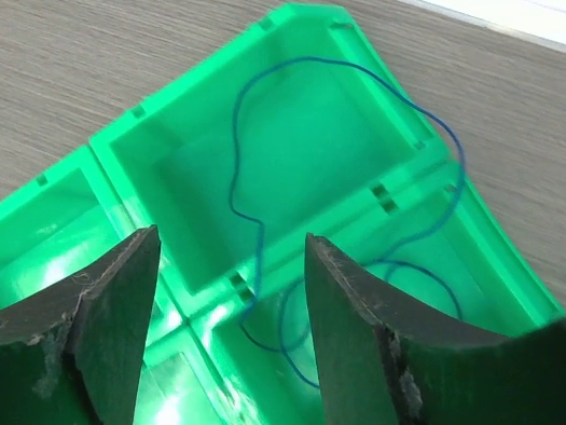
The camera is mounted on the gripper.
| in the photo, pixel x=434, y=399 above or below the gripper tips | below |
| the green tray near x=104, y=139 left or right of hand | left |
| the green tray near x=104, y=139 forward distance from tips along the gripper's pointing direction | 11.4cm |
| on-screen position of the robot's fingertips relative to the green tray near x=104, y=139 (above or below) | below |
